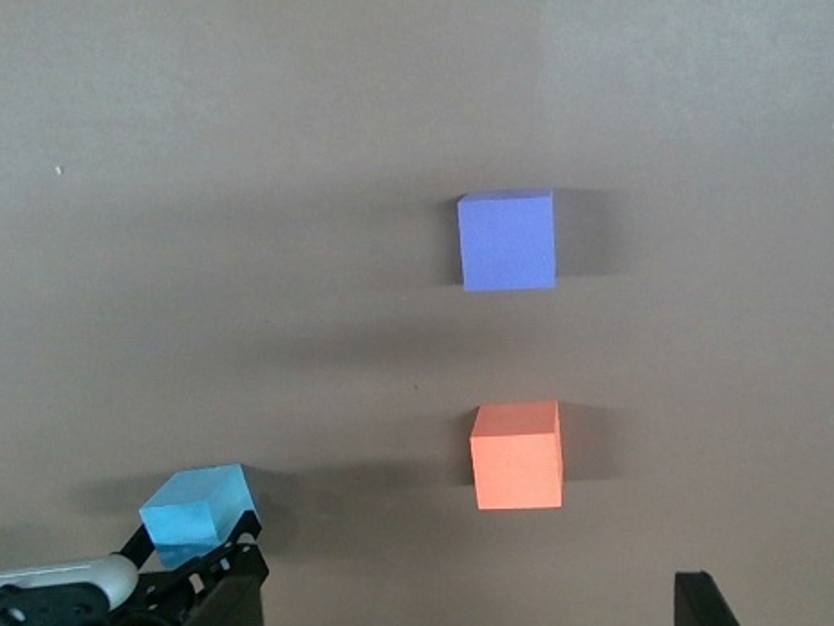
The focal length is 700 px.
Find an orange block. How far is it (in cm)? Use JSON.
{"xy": [515, 457], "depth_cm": 50.7}
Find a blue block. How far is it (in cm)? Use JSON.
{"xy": [195, 511], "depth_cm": 53.4}
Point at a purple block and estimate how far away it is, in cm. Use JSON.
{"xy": [506, 240], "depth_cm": 45.6}
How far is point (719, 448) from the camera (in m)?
0.557
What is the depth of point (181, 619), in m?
0.474
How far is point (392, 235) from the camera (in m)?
0.523
